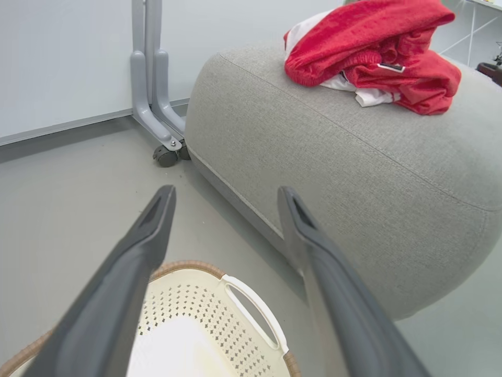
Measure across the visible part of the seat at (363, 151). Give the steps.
Actual size ≈ 50.3 cm
Endpoints: (211, 58), (500, 234)
Size in the image = √((500 - 211)² + (234 - 58)²) = 338 px
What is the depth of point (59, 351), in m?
0.050
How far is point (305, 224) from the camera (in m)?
0.086
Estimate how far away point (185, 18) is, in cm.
67.3
